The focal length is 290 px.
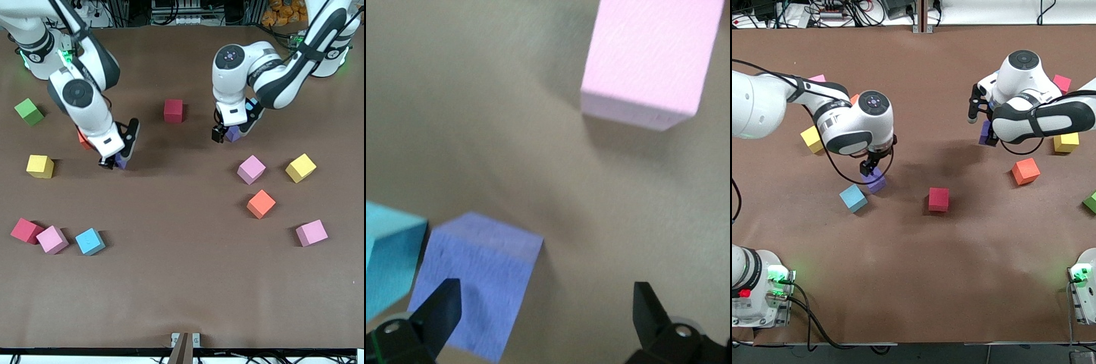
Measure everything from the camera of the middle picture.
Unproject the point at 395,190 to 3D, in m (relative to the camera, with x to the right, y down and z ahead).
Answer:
(-0.114, 0.007, 0.227)

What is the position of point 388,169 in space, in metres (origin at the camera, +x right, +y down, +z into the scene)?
(-0.119, -0.009, 0.227)

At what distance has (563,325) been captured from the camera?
219mm

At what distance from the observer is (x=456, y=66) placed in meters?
0.217

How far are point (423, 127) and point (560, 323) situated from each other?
17.8cm

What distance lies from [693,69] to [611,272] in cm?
14.4

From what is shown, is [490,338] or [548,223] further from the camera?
[548,223]

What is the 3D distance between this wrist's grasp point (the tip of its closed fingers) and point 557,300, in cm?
6.0

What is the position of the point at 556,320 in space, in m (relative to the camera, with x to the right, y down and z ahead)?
(0.006, 0.104, 0.219)

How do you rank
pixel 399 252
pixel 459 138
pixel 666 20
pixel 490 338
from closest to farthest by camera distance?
pixel 666 20 < pixel 490 338 < pixel 399 252 < pixel 459 138

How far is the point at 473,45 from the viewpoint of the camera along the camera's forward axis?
0.705ft

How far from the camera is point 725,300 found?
0.205 m

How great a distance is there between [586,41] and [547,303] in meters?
0.193

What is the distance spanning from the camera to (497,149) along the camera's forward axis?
0.712 ft

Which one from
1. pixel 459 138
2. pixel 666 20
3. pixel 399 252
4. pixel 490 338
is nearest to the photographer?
pixel 666 20

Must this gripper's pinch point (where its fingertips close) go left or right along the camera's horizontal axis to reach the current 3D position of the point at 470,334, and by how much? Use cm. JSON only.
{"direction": "left", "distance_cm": 4.3}

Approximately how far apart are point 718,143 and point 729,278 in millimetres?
98

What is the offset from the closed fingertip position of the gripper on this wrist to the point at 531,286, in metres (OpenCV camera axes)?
(-0.013, 0.014, 0.056)

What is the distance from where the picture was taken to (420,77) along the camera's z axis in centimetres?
22.0

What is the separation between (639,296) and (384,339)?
4.04 inches

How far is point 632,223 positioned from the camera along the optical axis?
0.209m

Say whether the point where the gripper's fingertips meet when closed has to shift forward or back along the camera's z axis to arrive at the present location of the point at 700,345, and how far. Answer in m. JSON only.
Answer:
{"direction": "back", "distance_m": 0.069}

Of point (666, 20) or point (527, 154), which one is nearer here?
point (666, 20)

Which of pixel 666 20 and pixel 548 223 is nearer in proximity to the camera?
pixel 666 20

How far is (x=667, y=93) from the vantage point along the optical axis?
0.142 metres

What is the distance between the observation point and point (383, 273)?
18.9 cm

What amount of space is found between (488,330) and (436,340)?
0.137 ft
